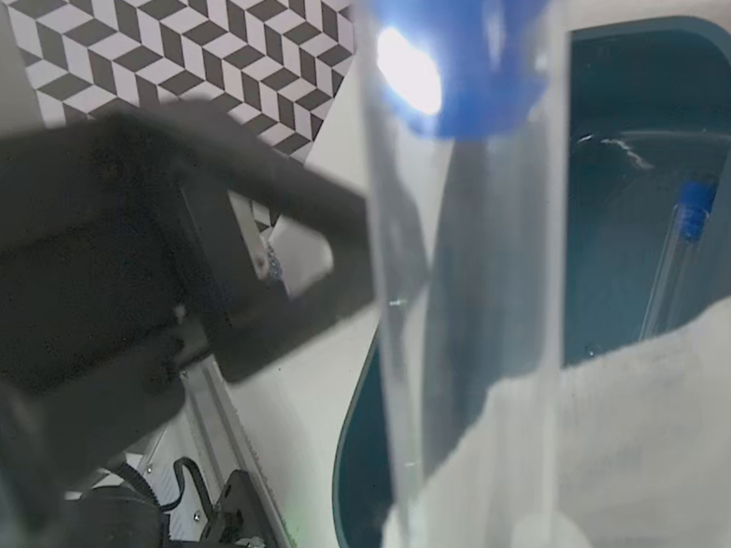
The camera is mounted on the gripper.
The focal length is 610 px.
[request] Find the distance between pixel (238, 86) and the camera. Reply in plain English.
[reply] Relative to the camera, pixel (238, 86) sits at a depth of 60.6cm.
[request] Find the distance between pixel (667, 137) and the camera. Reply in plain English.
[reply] Relative to the camera, pixel (667, 137) sits at a depth of 27.6cm.
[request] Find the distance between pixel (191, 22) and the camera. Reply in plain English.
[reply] Relative to the camera, pixel (191, 22) sits at a depth of 57.0cm.
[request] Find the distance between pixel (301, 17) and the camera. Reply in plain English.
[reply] Relative to the camera, pixel (301, 17) sits at a depth of 60.6cm.
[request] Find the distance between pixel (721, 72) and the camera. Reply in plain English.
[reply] Relative to the camera, pixel (721, 72) sits at a depth of 21.9cm.
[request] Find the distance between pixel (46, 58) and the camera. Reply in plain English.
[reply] Relative to the camera, pixel (46, 58) sits at a depth of 53.9cm.
